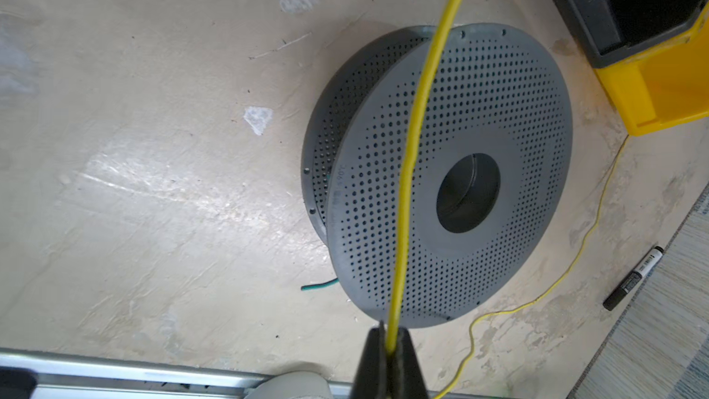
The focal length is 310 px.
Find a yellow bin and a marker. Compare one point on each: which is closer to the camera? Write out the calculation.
Yellow bin: pixel (667, 87), depth ≈ 34.2 cm
Marker: pixel (655, 255), depth ≈ 55.6 cm
Comparison: 34.2 < 55.6
Answer: yellow bin
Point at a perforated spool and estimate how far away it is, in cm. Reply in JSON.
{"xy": [497, 112], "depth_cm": 19.6}
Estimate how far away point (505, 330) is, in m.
0.42
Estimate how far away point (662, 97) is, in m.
0.34
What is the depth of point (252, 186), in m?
0.21
